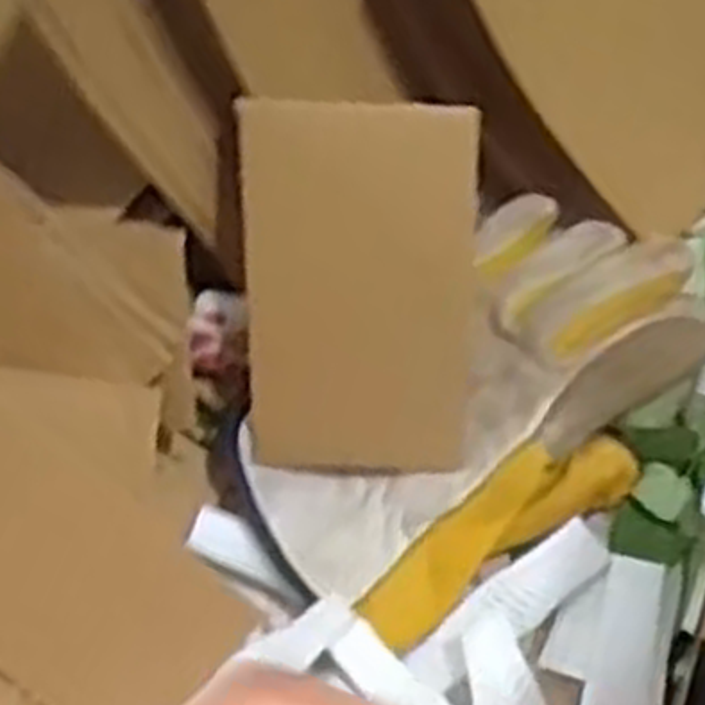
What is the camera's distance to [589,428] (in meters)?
0.535

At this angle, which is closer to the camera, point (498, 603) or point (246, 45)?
point (246, 45)

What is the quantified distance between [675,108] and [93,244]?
0.246 meters

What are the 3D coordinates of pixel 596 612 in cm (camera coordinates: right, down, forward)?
(9.2, 9.8, 53.3)

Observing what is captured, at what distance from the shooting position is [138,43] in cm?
46.9

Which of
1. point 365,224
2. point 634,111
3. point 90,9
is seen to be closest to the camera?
point 90,9

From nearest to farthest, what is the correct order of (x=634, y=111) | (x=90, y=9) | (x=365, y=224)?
(x=90, y=9) → (x=365, y=224) → (x=634, y=111)

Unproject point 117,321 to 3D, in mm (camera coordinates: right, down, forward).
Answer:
(-88, -12, 544)

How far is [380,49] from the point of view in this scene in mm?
541

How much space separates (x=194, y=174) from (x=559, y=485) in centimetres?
17.8

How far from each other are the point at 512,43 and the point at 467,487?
0.166m

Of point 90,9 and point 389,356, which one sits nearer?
point 90,9

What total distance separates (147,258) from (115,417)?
2.36 inches

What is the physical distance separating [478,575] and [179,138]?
0.200 meters

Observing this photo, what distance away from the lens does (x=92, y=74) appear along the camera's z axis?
46.2 cm

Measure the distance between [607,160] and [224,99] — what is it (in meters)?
0.161

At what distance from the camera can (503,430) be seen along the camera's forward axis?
21.52 inches

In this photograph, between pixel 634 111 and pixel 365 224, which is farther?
pixel 634 111

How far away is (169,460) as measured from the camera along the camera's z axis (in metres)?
0.586

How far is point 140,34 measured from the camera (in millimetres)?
466

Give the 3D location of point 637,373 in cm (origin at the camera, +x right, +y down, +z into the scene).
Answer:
(10.9, 0.8, 54.4)

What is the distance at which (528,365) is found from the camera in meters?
0.559

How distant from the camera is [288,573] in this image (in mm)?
555
